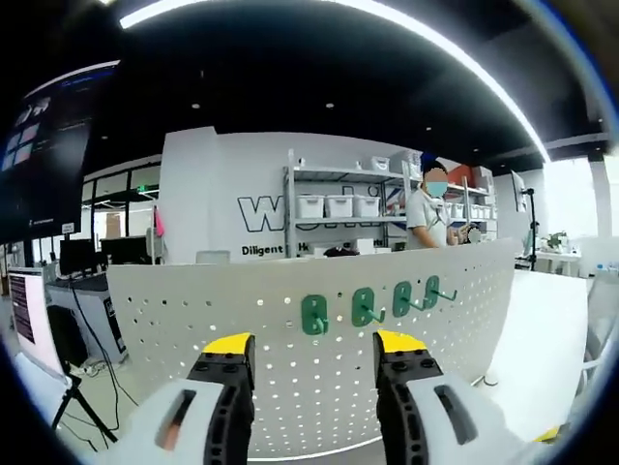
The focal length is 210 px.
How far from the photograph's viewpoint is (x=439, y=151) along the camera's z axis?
3.134m

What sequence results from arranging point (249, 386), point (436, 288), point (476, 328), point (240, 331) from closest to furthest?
point (249, 386)
point (240, 331)
point (436, 288)
point (476, 328)

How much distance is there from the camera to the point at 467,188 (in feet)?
8.779

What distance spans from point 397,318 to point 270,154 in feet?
9.190

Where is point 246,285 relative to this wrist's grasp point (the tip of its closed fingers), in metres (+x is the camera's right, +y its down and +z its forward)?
(-0.058, -0.007, 0.055)

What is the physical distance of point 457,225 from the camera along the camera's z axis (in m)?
2.690

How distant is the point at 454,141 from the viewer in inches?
108.55

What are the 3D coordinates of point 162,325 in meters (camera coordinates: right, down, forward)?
(-0.158, 0.092, 0.161)

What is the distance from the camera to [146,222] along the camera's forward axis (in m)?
2.649

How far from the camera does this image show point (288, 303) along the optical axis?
0.187 m

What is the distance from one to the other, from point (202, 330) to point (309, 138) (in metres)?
3.012

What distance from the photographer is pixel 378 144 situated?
3.041 m

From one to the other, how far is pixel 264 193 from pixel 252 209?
0.879ft

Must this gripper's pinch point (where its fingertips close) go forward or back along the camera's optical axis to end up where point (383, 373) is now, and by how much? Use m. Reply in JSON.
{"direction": "back", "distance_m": 0.061}

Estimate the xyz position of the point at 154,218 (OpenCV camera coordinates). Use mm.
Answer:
(-1913, -243, 1948)

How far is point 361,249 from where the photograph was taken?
99.27 inches

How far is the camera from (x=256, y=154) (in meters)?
2.581

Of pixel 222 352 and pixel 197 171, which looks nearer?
pixel 222 352

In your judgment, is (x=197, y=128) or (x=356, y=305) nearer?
(x=356, y=305)

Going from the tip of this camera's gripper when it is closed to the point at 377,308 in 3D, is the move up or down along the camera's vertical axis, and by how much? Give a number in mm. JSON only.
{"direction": "down", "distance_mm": 26}

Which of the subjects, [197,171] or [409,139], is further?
[409,139]

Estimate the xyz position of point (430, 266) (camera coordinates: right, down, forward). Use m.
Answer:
(0.148, 0.035, 0.221)

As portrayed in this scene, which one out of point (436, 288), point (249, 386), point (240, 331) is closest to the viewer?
point (249, 386)

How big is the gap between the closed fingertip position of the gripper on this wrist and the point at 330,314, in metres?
0.080

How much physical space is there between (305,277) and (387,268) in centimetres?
8.9

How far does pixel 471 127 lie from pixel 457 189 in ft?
3.794

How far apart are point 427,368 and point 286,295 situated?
145mm
